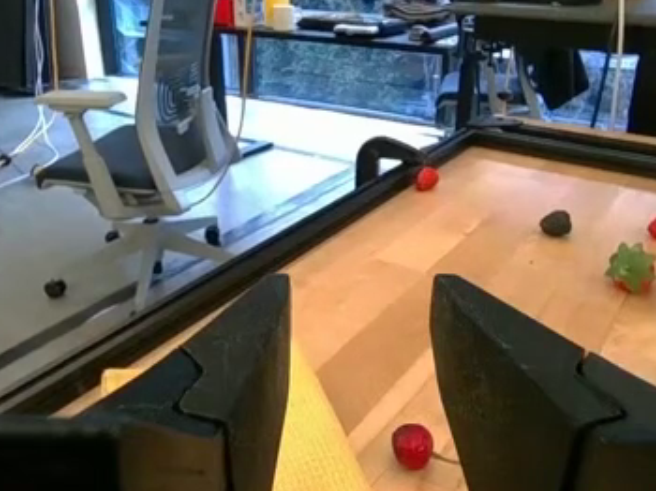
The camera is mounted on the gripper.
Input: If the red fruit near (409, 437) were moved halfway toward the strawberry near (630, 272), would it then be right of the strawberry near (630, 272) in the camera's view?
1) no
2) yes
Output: 1) no
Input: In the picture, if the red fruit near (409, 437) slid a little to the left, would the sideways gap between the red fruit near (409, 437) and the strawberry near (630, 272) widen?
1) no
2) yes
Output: 2) yes
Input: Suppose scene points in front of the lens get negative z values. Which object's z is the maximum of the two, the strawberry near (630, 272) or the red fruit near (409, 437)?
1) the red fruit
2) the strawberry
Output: 1) the red fruit
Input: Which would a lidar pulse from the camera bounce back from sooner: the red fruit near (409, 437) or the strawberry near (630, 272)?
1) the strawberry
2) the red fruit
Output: 2) the red fruit
